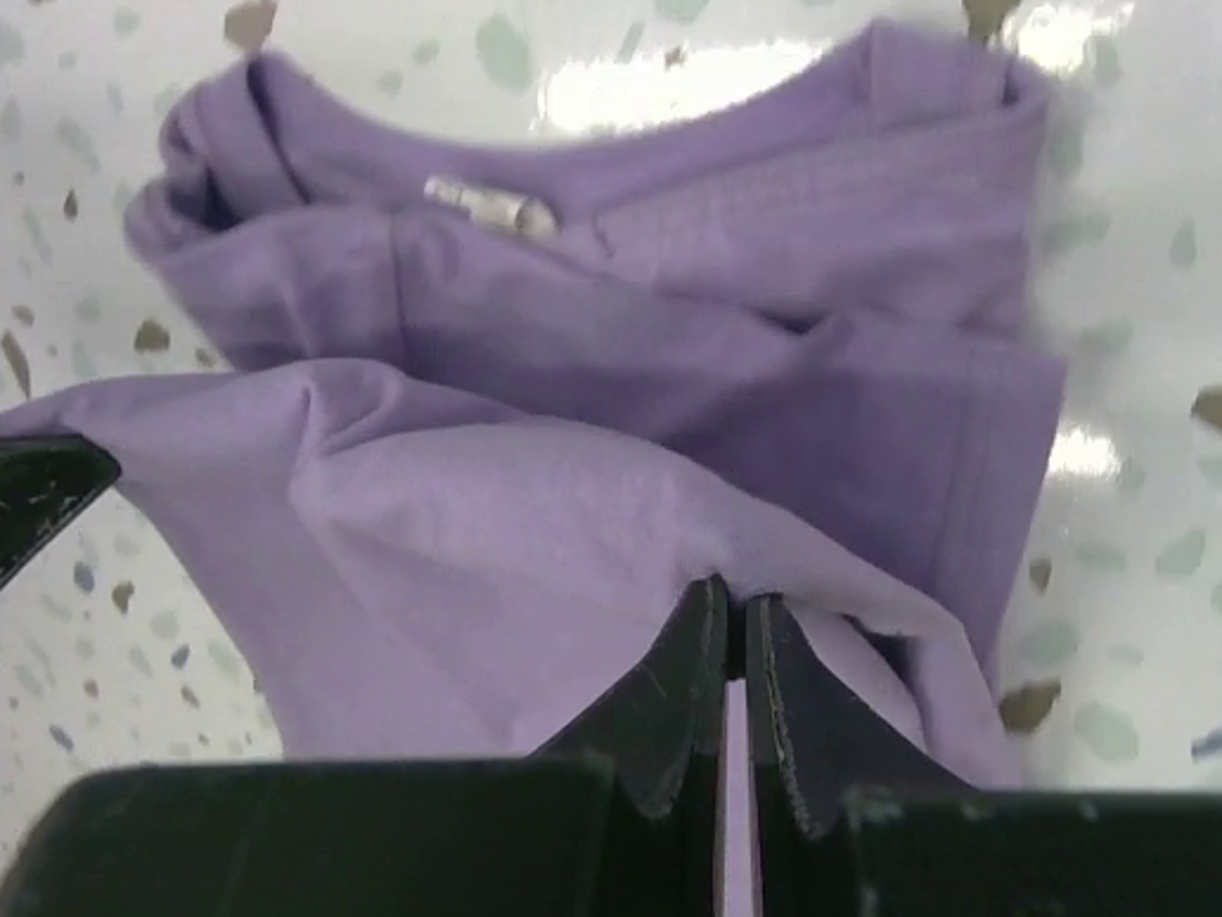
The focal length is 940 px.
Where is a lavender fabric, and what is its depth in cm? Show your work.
Position in the image: (744, 366)
Endpoints: (206, 375), (1056, 408)
Apparent size = sqrt((1056 - 206)**2 + (408 - 375)**2) = 851 px
Actual size ~ 19.4 cm
Distance from the camera = focal length * actual size / apparent size = 940 * 19.4 / 851 = 21.4 cm
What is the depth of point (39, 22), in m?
0.275
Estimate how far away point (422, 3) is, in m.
0.228
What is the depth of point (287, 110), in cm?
25.0
